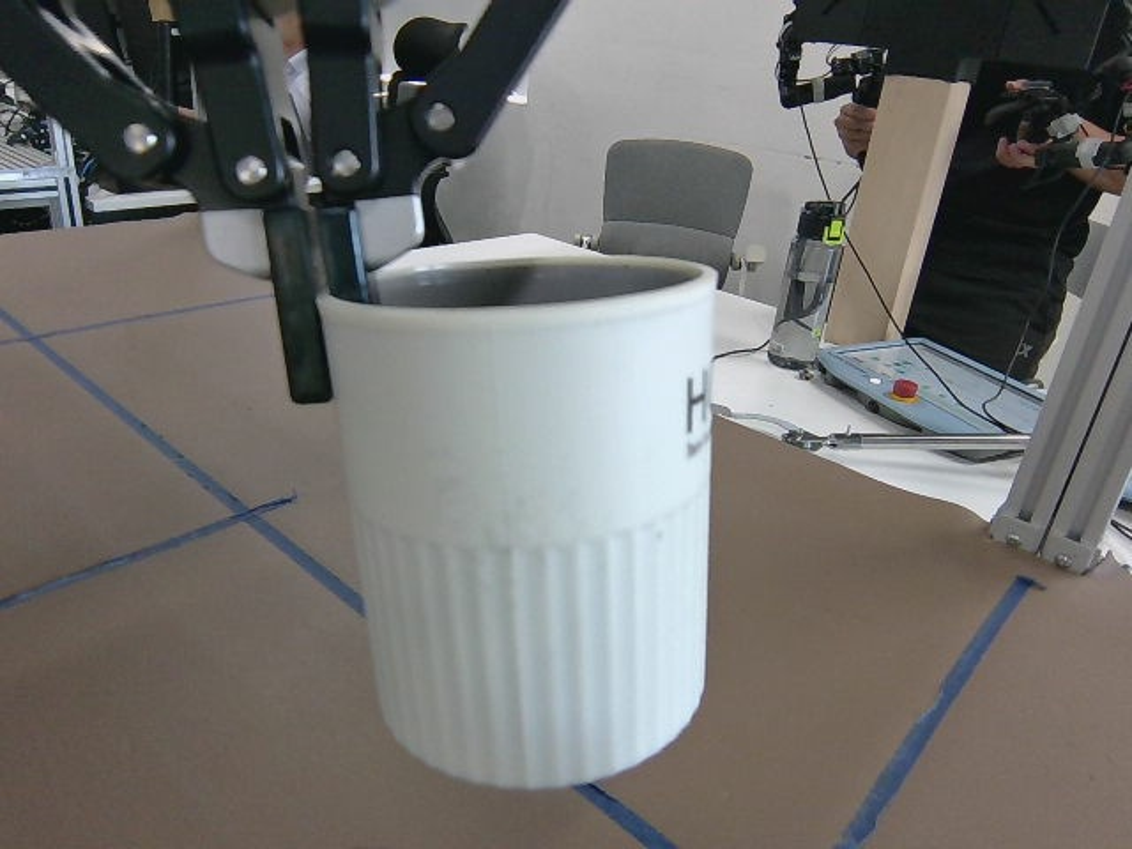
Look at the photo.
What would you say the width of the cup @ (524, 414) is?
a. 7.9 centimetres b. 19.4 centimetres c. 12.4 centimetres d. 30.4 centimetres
a. 7.9 centimetres

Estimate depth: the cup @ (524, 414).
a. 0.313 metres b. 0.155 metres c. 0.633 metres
b. 0.155 metres

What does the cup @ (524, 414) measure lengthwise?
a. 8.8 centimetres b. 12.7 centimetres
b. 12.7 centimetres

